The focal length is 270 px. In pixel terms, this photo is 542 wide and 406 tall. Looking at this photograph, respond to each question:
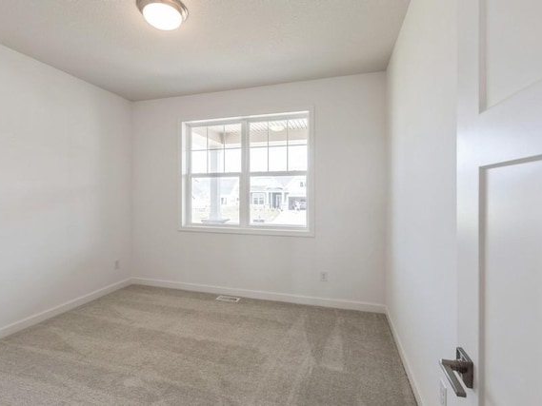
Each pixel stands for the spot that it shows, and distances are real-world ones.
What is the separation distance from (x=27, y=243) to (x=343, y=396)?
3.26 metres

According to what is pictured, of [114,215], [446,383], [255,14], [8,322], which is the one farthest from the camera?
[114,215]

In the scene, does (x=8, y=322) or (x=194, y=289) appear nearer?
(x=8, y=322)

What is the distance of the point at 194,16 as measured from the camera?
2.15 m

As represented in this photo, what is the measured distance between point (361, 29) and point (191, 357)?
313cm

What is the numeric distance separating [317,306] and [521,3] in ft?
10.7

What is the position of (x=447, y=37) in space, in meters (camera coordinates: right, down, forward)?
(0.83, -0.79, 1.33)

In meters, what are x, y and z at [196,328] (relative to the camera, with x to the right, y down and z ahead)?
(-0.76, 1.28, 2.76)

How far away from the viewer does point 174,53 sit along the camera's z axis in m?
2.72

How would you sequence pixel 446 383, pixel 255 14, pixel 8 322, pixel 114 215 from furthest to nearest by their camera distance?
pixel 114 215 > pixel 8 322 > pixel 255 14 > pixel 446 383

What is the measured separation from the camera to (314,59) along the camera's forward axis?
2.87m

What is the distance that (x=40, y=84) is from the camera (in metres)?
2.85

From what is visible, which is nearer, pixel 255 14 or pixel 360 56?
pixel 255 14

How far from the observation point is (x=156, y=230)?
4.02 metres

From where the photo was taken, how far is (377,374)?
211 cm

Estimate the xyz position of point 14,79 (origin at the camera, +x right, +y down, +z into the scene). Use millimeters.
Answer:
(-2538, -1226, 2618)

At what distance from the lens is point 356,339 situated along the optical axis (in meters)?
2.59

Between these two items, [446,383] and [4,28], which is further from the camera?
[4,28]

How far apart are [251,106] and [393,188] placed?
2039 millimetres

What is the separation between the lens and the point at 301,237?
3.46m

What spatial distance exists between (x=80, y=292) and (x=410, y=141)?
3.96 meters

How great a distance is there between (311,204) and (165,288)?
2.43 meters

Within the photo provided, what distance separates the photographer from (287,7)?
6.78ft
